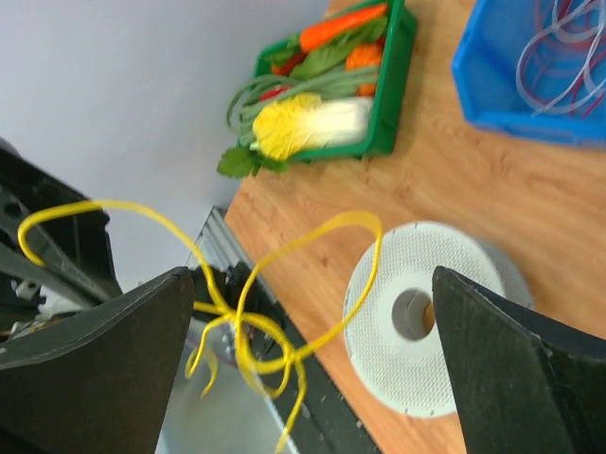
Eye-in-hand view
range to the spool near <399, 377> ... 42.0 cm.
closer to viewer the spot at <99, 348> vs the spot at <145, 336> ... The spot at <99, 348>.
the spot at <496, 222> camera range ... 44.5 cm.
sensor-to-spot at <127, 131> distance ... 80.0 cm.
